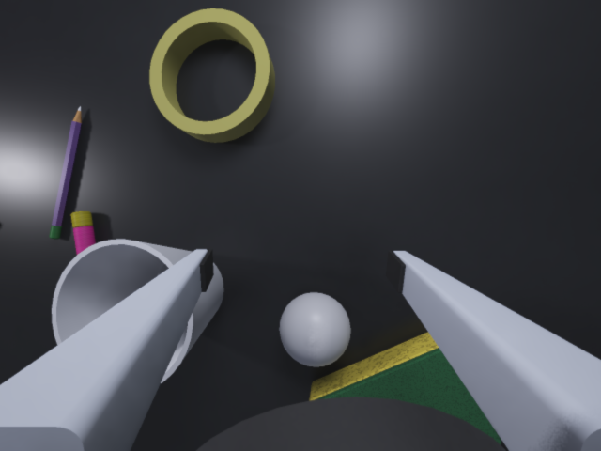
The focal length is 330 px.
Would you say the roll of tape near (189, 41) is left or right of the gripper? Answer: Aligning the TCP with the roll of tape near (189, 41) requires a shift to the left.
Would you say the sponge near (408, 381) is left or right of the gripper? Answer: Aligning the TCP with the sponge near (408, 381) requires a shift to the right.
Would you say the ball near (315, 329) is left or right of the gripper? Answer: Aligning the TCP with the ball near (315, 329) requires a shift to the right.
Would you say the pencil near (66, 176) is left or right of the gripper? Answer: Aligning the TCP with the pencil near (66, 176) requires a shift to the left.
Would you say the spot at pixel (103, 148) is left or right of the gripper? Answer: Aligning the TCP with the spot at pixel (103, 148) requires a shift to the left.
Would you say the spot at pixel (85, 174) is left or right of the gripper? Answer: Aligning the TCP with the spot at pixel (85, 174) requires a shift to the left.
